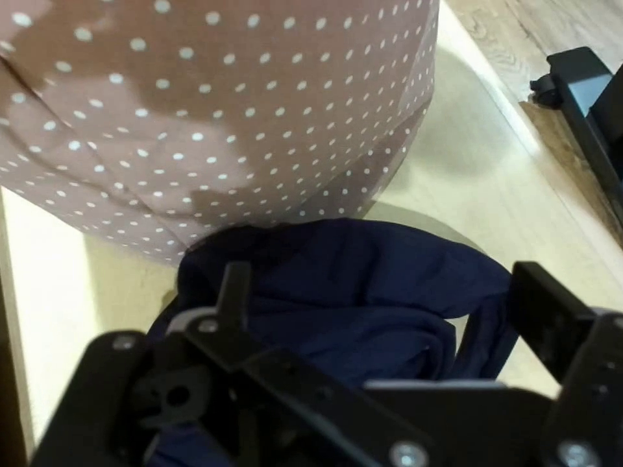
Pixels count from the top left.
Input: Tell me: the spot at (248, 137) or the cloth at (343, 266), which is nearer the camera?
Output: That would be the spot at (248, 137).
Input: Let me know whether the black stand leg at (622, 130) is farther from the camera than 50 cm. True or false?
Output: true
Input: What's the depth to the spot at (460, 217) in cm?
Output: Looks like 40.6 cm.
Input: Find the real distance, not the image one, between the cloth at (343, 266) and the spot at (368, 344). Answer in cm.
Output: About 5.0 cm, straight-line.
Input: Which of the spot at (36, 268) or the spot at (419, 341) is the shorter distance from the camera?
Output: That's the spot at (419, 341).
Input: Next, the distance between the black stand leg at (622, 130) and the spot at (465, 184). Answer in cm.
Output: Best guess: 63.1 cm.
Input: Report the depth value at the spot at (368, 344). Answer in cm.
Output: 29.5 cm, roughly.
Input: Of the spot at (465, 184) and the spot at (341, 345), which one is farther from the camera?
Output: The spot at (465, 184) is further.
